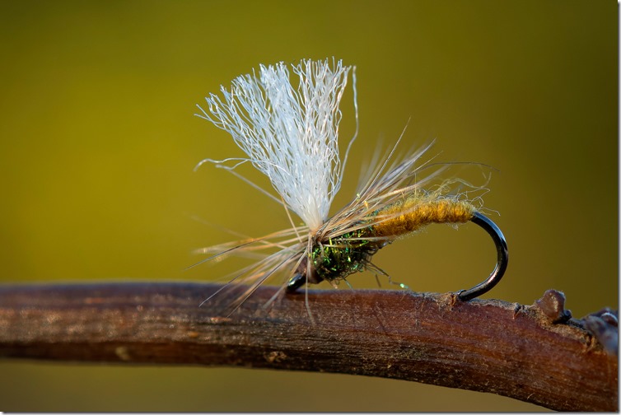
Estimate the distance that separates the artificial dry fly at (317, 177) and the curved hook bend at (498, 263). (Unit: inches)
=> ~0.4 in
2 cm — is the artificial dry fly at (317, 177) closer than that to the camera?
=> no
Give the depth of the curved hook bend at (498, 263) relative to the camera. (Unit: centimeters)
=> ~3.8 cm
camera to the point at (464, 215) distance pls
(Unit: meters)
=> ~0.039 m
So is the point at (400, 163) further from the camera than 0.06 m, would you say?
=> no
